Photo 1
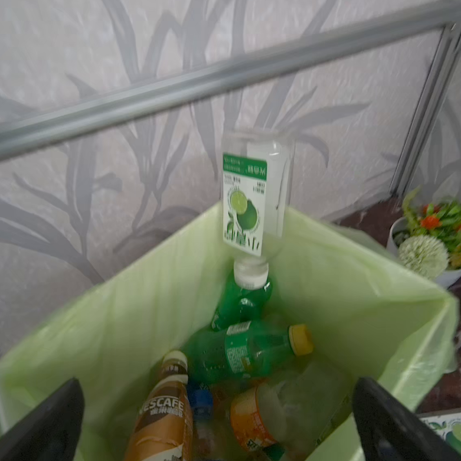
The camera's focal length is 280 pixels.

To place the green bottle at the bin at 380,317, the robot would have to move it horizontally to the right in the image.
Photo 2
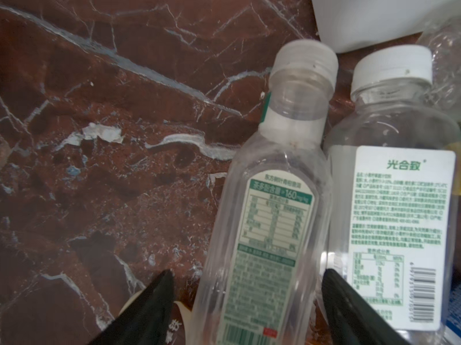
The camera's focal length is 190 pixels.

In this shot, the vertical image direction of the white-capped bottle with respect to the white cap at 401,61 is down.
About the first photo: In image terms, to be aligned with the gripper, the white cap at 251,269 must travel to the left.
